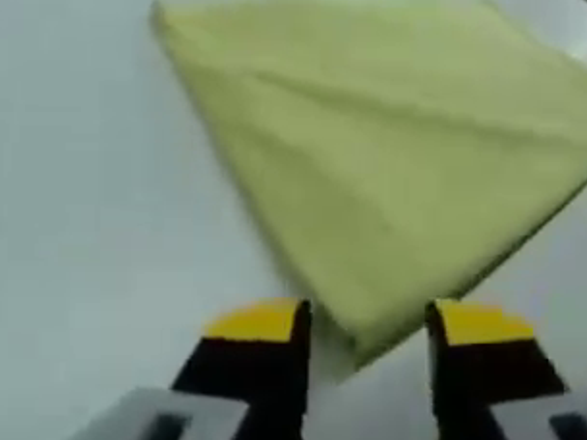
Pixel <240, 288> closer than pixel <522, 134>?

Yes.

How far is pixel <425, 288> located from pixel <31, 211>? Roughly is fine.

About 159 mm.

In this picture, how far from the camera is pixel <371, 267>? Roughly is fine.

The camera is 156 mm from pixel <371, 267>.

distance from camera to pixel <31, 211>? Roughly is fine.

Roughly 140 mm.

Checking: how far is pixel <412, 315> from my camera right now? Roughly is fine.

Looks like 147 mm.

Give me the depth of pixel <425, 288>. Roughly is fine.

I'd estimate 155 mm.

Range to pixel <391, 413>? Roughly is fine.

Depth: 126 mm.

